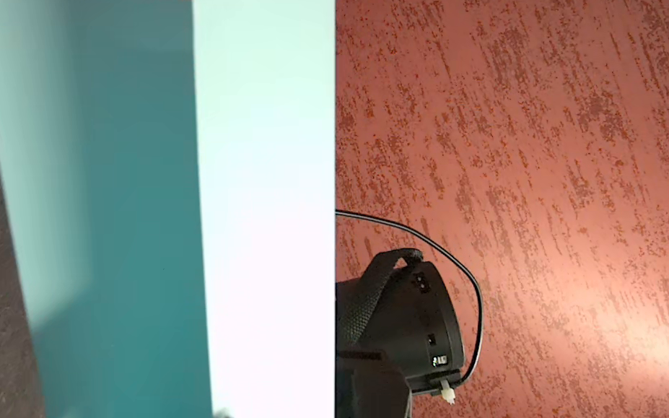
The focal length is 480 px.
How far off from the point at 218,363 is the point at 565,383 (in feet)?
2.74

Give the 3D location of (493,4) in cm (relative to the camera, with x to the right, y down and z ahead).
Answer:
(21.8, -27.7, 75.5)

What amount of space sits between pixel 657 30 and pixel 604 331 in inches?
15.68

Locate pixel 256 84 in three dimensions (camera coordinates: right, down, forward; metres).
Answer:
(-0.013, -0.020, 0.080)

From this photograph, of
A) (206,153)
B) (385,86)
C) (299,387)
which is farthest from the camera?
(385,86)

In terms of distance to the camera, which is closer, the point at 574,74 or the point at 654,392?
the point at 574,74

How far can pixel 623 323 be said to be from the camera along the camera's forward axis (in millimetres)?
812

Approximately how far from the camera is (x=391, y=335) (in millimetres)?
276

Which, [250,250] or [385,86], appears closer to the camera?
[250,250]

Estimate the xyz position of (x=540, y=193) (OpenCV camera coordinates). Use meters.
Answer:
(0.282, -0.024, 0.786)

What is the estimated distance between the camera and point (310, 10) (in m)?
0.09

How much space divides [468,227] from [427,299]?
0.52 m

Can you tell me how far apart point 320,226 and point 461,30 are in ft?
2.35

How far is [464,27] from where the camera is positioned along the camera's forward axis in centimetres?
75.6

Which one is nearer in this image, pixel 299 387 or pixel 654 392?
pixel 299 387

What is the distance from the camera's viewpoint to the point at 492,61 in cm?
76.3

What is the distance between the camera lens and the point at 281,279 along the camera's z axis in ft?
0.33

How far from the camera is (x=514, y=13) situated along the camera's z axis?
0.76 m

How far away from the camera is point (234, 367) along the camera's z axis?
9.0 centimetres

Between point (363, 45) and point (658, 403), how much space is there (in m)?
0.63

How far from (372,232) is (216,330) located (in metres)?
0.71

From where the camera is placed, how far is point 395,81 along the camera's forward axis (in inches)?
29.92

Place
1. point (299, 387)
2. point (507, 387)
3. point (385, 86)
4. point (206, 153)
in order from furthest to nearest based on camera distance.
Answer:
point (507, 387)
point (385, 86)
point (299, 387)
point (206, 153)
